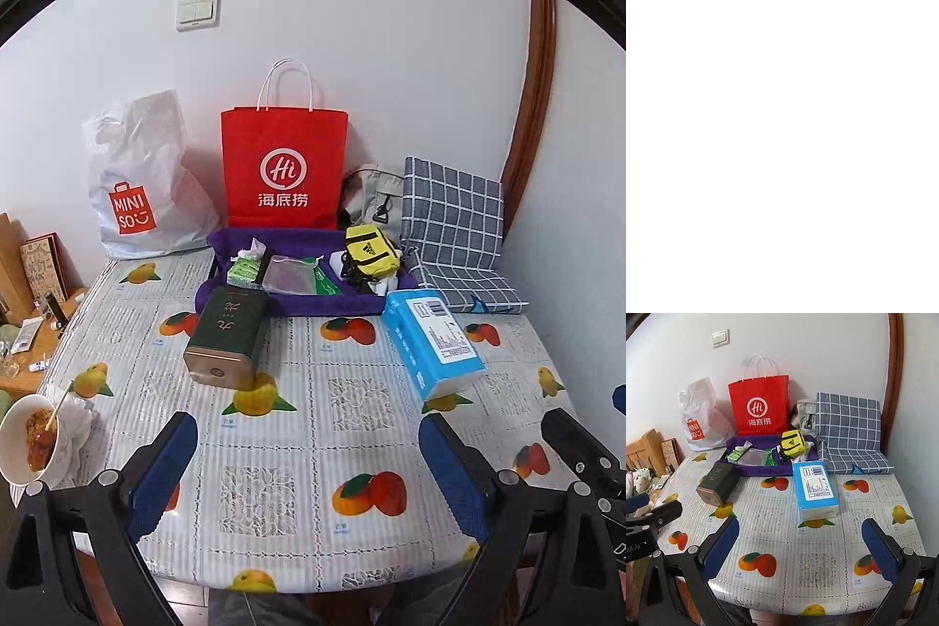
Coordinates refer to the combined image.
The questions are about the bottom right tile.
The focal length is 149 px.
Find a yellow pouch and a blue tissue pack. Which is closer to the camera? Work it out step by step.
Yellow pouch: at (793, 444), depth ~ 48.4 cm
Blue tissue pack: at (815, 488), depth ~ 34.7 cm
Compare the depths: 34.7 < 48.4
Closer to the camera: blue tissue pack
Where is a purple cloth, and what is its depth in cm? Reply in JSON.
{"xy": [761, 469], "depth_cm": 44.1}
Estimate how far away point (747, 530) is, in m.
0.322
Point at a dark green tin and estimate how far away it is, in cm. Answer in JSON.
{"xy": [718, 485], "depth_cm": 35.0}
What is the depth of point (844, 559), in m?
0.272
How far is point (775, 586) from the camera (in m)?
0.232
